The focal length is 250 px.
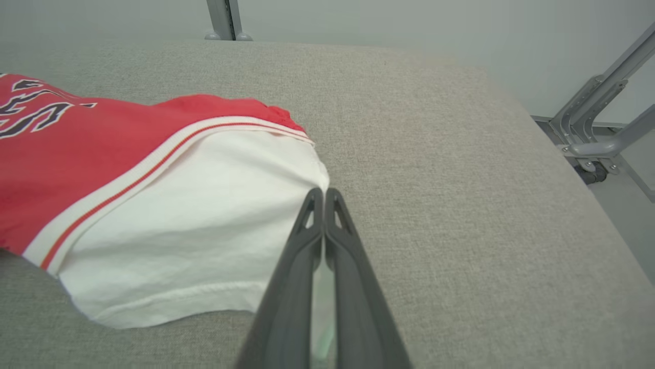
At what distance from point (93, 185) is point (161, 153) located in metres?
0.035

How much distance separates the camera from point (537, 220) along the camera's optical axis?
0.618 feet

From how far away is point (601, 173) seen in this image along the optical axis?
684 mm

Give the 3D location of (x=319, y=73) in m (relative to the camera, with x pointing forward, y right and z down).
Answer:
(0.281, -0.009, -0.121)

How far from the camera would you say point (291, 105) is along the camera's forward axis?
0.236 m

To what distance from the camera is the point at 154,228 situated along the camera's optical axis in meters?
0.110

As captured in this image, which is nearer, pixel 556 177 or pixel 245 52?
pixel 556 177

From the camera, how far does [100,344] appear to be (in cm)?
12.0

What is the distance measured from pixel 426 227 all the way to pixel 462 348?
0.072 m

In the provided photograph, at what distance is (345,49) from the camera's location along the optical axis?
33.7 centimetres

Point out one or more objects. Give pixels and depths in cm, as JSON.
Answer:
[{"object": "garment", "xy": [195, 215], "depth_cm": 11.3}]

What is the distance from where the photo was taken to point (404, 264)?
0.157 meters

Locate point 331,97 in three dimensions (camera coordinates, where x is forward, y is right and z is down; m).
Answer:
(0.252, 0.005, -0.084)

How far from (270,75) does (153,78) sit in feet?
0.377

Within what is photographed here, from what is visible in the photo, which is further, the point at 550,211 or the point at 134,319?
the point at 550,211

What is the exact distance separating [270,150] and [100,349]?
13.3 centimetres

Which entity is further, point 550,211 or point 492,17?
point 492,17

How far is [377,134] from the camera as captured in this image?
0.742 feet
